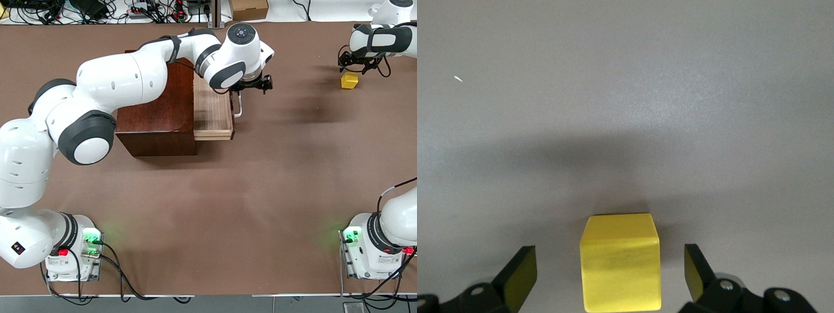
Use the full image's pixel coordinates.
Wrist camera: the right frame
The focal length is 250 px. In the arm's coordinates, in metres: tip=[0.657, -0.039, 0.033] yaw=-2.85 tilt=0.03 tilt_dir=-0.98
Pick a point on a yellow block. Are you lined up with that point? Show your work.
Yellow block: pixel (620, 262)
Where the gripper would land: (610, 249)
Error right in the image ≈ 0.007 m
Error up in the image ≈ -0.005 m
Image right, in the arm's axes = (cos(yaw), sin(yaw)) = (cos(-2.85), sin(-2.85)) = (-0.958, -0.287)
Image up, in the arm's axes = (-sin(yaw), cos(yaw)) = (0.287, -0.958)
Move = error right * image right + error up * image up = 0.007 * (-0.958, -0.287) + (-0.005) * (0.287, -0.958) = (-0.008, 0.003) m
Target = tip + move = (0.657, -0.039) + (-0.008, 0.003) = (0.649, -0.036) m
Length of the move = sqrt((-0.008)^2 + 0.003^2) = 0.009 m
Lined up (within 0.02 m)? 0.009 < 0.02, so yes
